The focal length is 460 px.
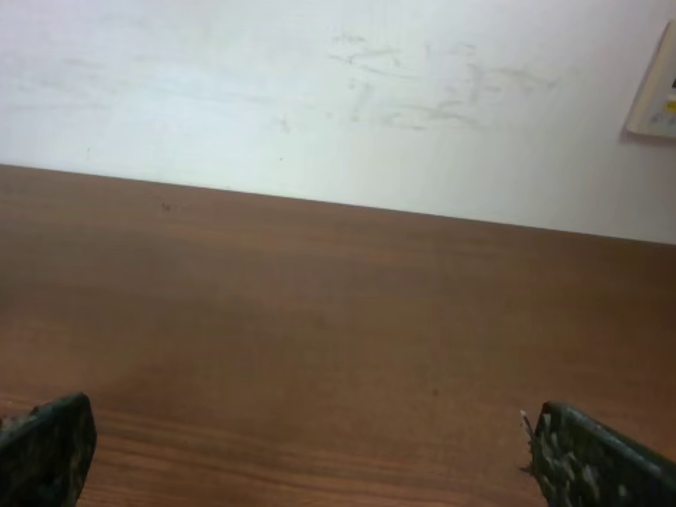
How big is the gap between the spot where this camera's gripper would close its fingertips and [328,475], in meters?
0.200

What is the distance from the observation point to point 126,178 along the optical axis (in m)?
0.618

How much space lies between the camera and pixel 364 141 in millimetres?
585

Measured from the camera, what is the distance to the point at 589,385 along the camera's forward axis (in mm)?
367

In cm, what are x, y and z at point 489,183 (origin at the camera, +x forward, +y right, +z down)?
(60.6, 19.7, -9.1)

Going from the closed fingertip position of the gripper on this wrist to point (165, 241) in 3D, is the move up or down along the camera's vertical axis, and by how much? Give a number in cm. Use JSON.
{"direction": "up", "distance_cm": 4.8}

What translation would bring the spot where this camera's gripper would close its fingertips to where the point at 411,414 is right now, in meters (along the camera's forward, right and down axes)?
(0.223, 0.055, 0.077)

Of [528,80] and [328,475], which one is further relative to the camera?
[528,80]

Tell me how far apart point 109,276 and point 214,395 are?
0.600ft

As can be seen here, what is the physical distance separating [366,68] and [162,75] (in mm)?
251

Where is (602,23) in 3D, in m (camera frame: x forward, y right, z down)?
(0.512, 0.291, -0.254)

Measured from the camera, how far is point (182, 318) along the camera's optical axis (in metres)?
0.376

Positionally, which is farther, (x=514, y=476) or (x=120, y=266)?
(x=120, y=266)

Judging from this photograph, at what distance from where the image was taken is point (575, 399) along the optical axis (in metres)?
0.351

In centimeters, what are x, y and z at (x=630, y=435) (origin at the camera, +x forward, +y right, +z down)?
(32.6, 20.4, 12.7)

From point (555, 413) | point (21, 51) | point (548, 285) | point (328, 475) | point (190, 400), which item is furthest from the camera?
point (21, 51)

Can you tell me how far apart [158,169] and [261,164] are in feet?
0.469

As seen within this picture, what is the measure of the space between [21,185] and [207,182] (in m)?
0.232

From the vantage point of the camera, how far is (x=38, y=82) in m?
0.560

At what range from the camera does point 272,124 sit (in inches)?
22.75

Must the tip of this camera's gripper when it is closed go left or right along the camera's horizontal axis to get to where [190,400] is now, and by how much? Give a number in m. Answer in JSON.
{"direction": "left", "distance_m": 0.095}

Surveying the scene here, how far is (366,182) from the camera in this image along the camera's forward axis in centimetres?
61.1

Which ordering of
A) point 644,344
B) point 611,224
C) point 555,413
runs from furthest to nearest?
1. point 611,224
2. point 644,344
3. point 555,413

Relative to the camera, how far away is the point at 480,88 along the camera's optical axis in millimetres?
549

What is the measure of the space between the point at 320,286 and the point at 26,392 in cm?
25.0

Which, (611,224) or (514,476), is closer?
(514,476)

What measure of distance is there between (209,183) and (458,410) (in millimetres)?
443
